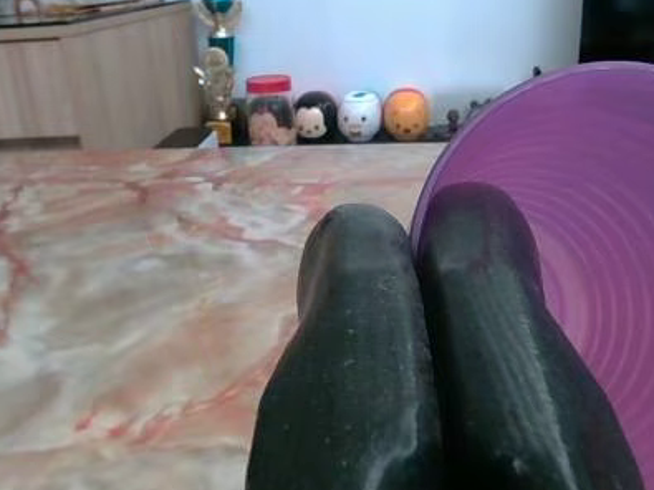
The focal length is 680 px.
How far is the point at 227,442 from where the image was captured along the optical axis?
0.365m

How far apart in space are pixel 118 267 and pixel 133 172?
28.9 centimetres

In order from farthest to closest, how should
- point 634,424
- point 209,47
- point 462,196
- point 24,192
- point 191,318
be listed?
point 209,47, point 24,192, point 191,318, point 634,424, point 462,196

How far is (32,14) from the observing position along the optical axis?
118.7cm

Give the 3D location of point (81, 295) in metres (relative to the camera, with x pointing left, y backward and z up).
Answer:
(0.193, -0.539, -0.039)

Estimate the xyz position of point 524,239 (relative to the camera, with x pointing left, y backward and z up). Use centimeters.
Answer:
(-2.7, -9.2, 0.1)

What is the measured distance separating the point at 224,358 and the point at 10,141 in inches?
32.22

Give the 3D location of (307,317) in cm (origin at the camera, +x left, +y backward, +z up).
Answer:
(0.2, -7.6, -0.8)

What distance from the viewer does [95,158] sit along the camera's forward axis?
919mm

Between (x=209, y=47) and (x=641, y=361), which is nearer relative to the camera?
(x=641, y=361)

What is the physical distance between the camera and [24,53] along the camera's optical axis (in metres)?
1.016

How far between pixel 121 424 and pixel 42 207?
1.422ft

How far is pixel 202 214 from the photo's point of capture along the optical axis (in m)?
0.694

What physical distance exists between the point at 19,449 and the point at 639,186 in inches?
13.91

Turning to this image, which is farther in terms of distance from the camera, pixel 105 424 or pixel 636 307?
pixel 105 424

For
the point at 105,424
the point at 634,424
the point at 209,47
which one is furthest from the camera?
the point at 209,47

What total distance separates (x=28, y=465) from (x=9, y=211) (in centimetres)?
45.2

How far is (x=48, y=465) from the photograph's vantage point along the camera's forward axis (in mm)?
360

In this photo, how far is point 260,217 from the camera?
673mm

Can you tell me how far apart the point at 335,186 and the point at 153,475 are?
45.0 centimetres

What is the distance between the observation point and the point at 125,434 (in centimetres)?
37.9

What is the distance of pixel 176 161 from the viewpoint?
881 mm

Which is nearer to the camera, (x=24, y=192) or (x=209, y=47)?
(x=24, y=192)
